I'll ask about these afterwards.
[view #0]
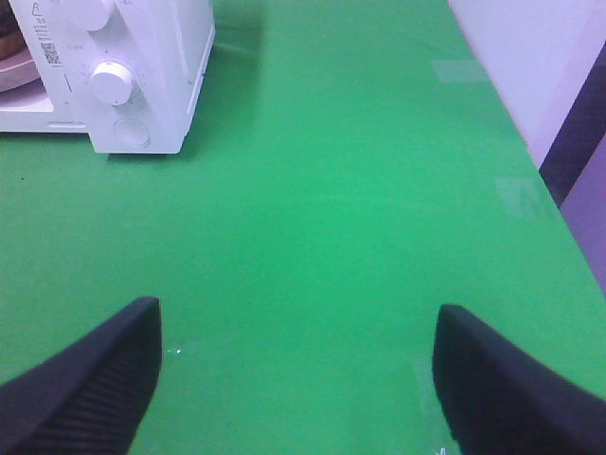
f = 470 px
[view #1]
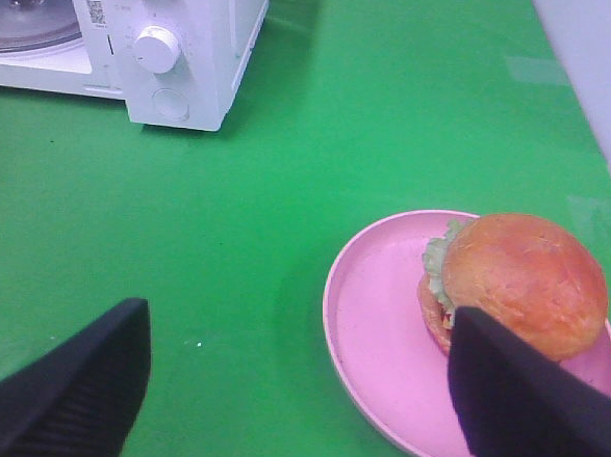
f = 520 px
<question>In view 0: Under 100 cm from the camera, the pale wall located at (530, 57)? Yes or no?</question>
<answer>yes</answer>
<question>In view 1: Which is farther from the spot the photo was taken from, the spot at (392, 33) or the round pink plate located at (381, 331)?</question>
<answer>Of the spot at (392, 33) and the round pink plate located at (381, 331), the camera is farther from the spot at (392, 33).</answer>
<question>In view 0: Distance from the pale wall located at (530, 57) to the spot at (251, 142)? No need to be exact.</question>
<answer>The 3D distance between the spot at (251, 142) and the pale wall located at (530, 57) comes to 34 cm.</answer>
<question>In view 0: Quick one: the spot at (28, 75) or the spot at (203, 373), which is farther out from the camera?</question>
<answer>Of the spot at (203, 373) and the spot at (28, 75), the more remote from the camera is the spot at (28, 75).</answer>
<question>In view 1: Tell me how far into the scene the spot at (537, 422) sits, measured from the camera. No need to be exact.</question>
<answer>From the look of it, the spot at (537, 422) is 9 cm from the camera.</answer>
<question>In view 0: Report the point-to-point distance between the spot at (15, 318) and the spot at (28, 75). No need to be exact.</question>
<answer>The direct distance between the spot at (15, 318) and the spot at (28, 75) works out to 26 cm.</answer>
